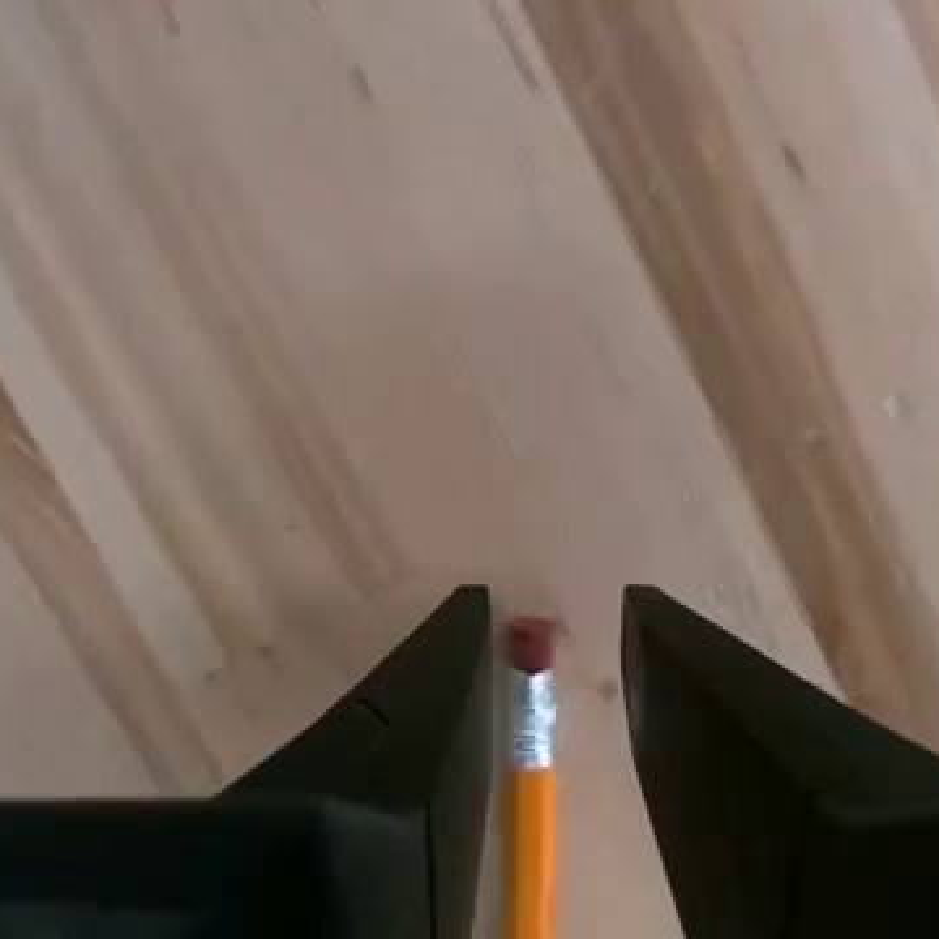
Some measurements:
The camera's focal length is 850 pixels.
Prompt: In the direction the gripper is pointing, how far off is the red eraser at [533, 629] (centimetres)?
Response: 0.6 cm

